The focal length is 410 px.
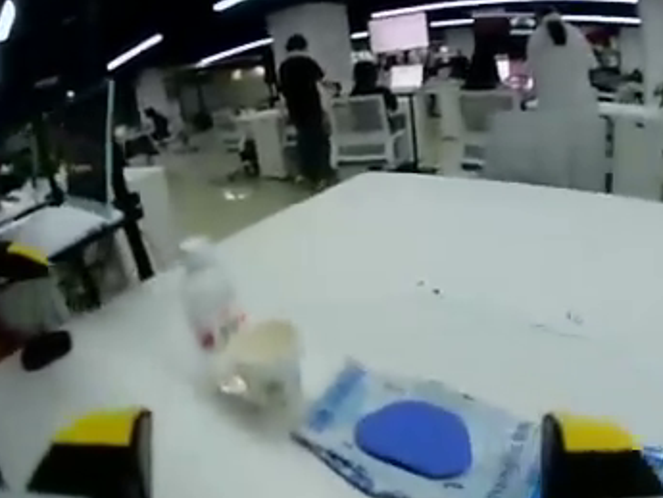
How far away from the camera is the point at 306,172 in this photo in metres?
3.84

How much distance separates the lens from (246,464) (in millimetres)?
337

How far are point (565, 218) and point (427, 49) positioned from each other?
316.2cm

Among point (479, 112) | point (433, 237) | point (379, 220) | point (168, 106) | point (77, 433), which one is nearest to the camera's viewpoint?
point (77, 433)

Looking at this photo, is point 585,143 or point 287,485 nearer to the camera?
point 287,485

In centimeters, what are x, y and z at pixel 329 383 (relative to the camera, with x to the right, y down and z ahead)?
(-0.3, 14.9, 43.1)

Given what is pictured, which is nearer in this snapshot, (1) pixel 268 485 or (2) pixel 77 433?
(2) pixel 77 433

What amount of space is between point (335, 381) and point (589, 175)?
1.16 m

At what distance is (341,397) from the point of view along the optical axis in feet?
1.27

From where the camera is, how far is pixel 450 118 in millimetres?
5064

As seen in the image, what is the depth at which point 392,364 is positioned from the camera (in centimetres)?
44.5

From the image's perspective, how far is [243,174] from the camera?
5.05 meters

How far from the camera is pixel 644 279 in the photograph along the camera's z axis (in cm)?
48.8

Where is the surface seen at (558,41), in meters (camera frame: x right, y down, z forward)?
(1.417, -1.302, 1.997)

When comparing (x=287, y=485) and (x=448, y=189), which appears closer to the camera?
(x=287, y=485)

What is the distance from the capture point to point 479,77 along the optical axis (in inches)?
96.31

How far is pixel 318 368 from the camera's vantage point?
1.504 feet

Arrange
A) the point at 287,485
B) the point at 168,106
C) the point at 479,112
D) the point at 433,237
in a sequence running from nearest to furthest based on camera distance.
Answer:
the point at 287,485, the point at 433,237, the point at 479,112, the point at 168,106

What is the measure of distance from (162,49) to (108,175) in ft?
18.63

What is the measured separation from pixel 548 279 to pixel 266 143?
14.012ft

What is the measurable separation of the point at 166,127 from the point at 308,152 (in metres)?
2.81

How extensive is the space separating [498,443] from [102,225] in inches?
26.23

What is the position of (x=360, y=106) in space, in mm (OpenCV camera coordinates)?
(213, -1066, 2893)
